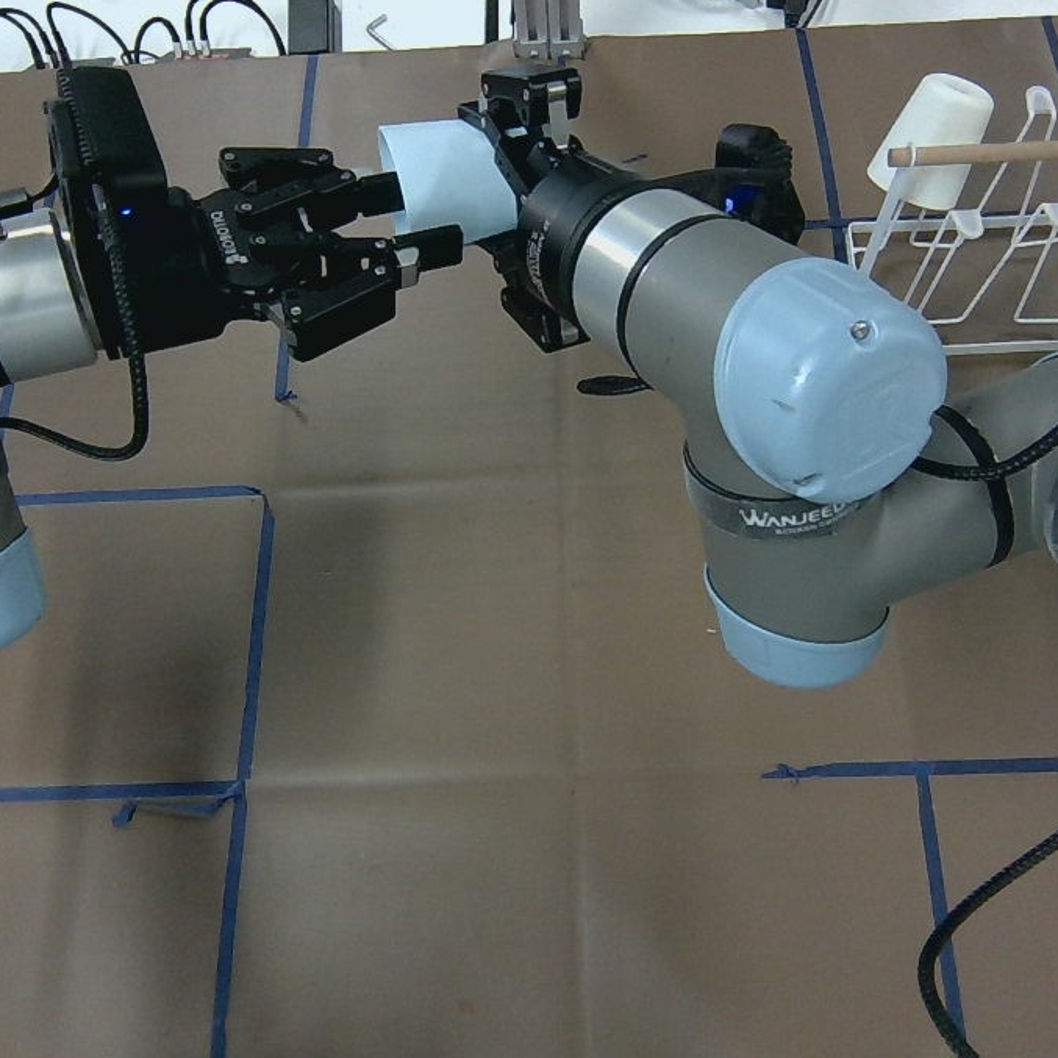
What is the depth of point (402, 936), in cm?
74.7
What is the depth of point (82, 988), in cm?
74.5
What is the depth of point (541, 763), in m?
0.794
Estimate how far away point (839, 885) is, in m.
0.747
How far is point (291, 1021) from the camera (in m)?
0.731
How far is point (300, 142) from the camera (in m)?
1.041
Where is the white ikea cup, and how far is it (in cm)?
(944, 110), 81.9 cm
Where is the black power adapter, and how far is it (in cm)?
(313, 16), 120.9 cm
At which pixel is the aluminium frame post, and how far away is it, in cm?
(547, 24), 103.4 cm
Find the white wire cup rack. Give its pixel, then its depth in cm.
(1052, 246), 94.9 cm
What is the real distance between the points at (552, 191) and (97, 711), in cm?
56.7
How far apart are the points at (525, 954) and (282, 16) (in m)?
1.004
